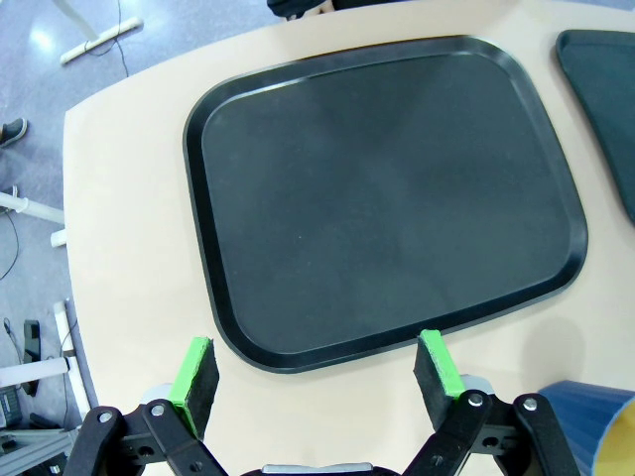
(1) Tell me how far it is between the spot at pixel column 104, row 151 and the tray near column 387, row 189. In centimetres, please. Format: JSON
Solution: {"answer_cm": 28.8}
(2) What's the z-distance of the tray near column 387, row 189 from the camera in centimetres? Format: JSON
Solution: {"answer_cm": 29.7}
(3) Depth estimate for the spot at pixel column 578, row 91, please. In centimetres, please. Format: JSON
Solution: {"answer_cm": 29.7}
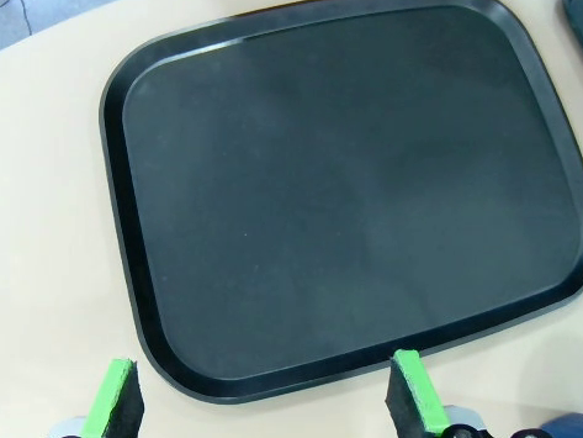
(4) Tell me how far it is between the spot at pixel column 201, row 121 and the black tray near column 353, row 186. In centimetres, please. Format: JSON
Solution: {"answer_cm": 11.6}
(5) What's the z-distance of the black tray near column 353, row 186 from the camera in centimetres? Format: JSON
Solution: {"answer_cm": 30.1}
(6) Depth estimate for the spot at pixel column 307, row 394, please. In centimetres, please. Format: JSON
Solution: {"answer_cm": 27.8}
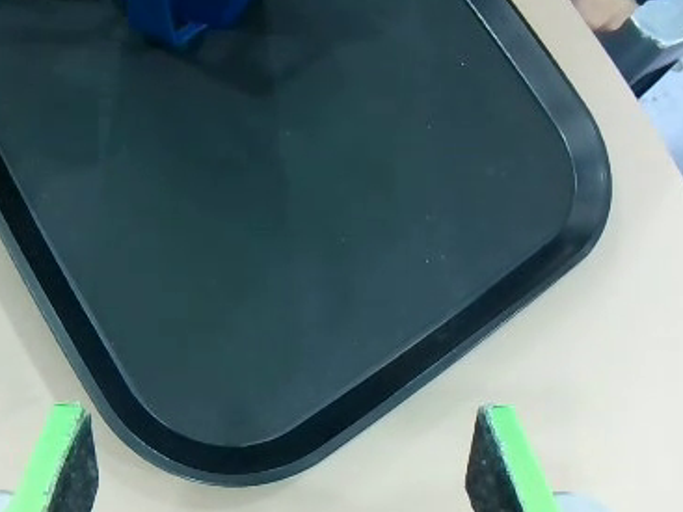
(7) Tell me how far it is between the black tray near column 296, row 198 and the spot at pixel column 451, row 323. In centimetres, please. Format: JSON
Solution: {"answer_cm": 8.3}
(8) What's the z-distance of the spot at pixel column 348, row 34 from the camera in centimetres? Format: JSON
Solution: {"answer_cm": 30.2}
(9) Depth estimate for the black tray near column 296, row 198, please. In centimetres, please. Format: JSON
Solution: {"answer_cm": 27.3}
